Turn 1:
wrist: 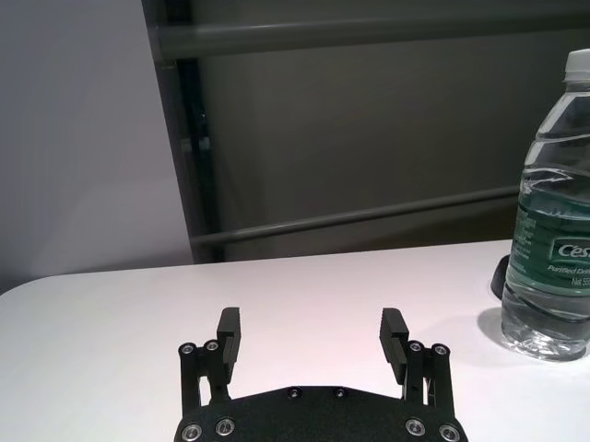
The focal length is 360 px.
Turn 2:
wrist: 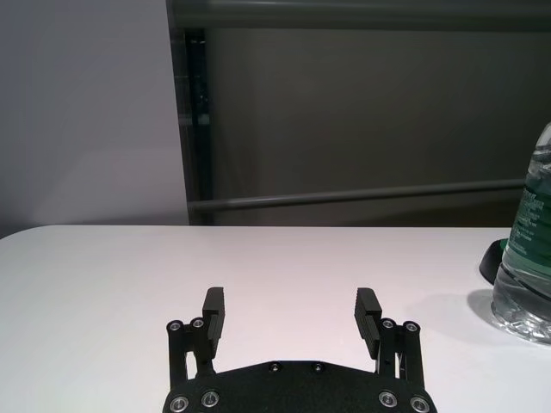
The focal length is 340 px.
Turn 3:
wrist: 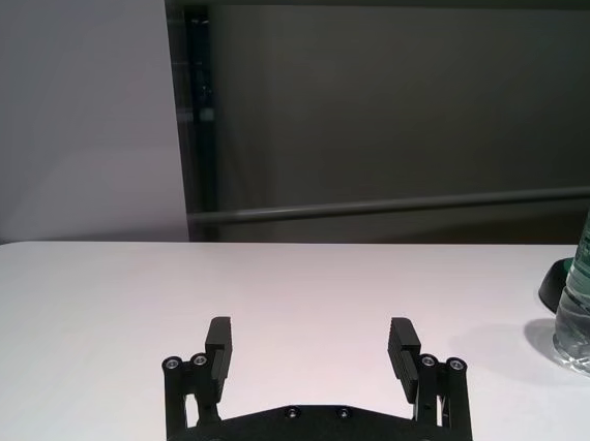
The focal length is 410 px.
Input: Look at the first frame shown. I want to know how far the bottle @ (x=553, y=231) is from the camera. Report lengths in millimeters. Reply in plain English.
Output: Somewhere near 254 mm.
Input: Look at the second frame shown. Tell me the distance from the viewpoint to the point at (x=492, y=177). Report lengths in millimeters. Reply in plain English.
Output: Roughly 990 mm.
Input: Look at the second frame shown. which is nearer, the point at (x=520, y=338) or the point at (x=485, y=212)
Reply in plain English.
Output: That's the point at (x=520, y=338).
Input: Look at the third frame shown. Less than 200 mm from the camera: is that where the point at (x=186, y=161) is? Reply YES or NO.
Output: NO
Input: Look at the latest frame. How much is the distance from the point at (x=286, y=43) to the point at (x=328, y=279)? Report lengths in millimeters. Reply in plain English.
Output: approx 565 mm
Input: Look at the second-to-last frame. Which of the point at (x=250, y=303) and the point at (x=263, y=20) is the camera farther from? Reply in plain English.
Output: My answer is the point at (x=263, y=20).
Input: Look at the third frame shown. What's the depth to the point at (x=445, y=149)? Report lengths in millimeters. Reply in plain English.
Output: The camera is 928 mm from the point at (x=445, y=149).
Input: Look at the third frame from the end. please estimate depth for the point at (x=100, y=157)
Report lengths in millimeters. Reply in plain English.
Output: It's about 484 mm away.
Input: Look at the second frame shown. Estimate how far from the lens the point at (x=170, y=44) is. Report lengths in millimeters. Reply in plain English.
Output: It's roughly 442 mm from the lens.
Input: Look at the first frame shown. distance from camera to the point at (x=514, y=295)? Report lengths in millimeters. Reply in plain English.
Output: It's about 292 mm away.
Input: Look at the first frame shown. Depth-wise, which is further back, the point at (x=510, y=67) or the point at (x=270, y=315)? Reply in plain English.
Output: The more distant is the point at (x=510, y=67).
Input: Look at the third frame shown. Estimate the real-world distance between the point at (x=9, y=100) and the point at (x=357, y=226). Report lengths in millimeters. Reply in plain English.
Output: It's about 728 mm.
